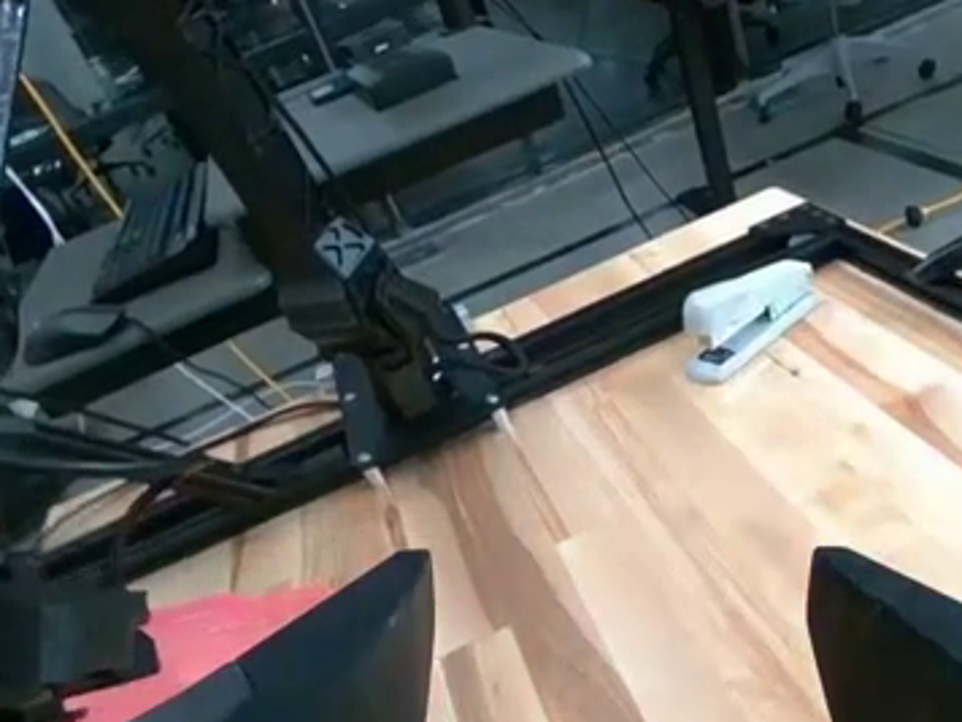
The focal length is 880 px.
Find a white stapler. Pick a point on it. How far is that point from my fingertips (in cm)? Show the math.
Where the fingertips would meet: pixel (632, 582), depth ~ 10.9 cm
White stapler: pixel (739, 312), depth ~ 64.6 cm
Forward = object depth - fingertip depth = 64.6 - 10.9 = 53.7 cm
Right of the fingertips ~ 13.1 cm
Down from the fingertips ~ -10.7 cm
Straight-line distance = sqrt(forward**2 + right**2 + down**2) = sqrt(53.7**2 + 13.1**2 + (-10.7)**2) = 56.3 cm
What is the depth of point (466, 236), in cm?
357.0
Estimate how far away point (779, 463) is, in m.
0.548
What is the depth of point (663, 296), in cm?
74.2
